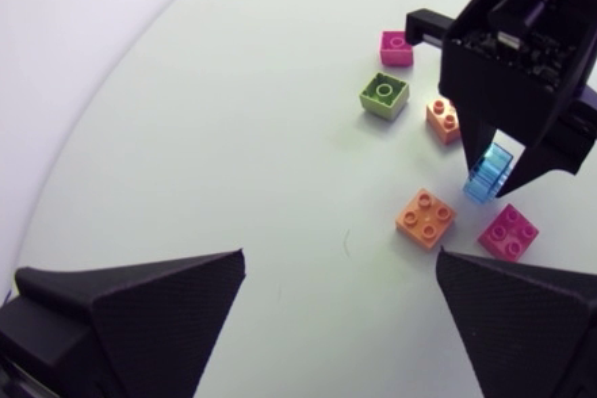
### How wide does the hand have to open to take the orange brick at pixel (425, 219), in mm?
Maybe 31mm.

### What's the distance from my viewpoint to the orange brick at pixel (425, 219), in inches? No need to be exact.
8in from the camera.

